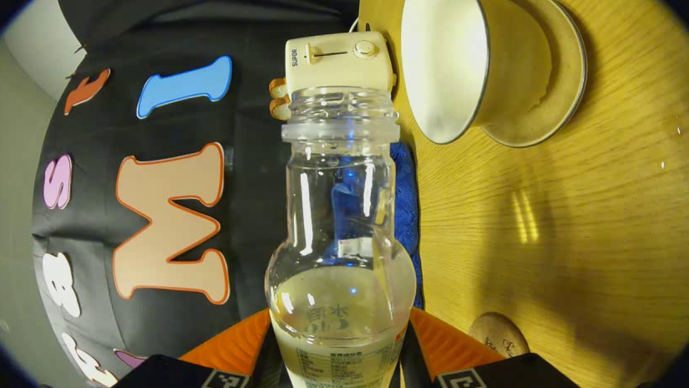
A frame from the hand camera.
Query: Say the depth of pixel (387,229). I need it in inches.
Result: 4 inches.
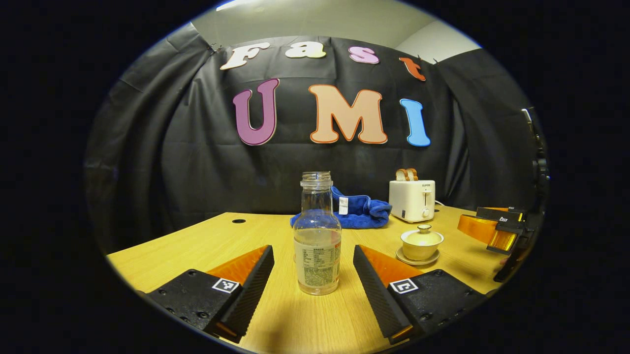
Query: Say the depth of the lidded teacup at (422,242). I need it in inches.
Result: 8 inches.
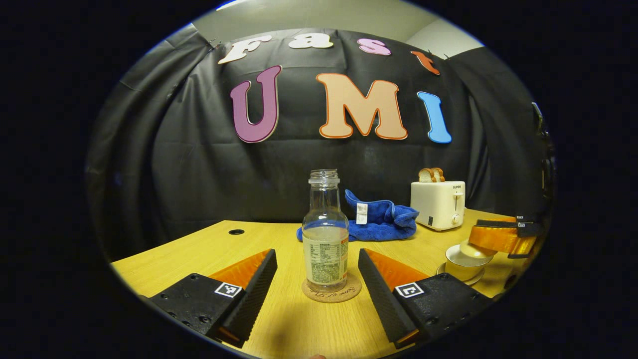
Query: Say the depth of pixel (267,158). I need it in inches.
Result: 21 inches.
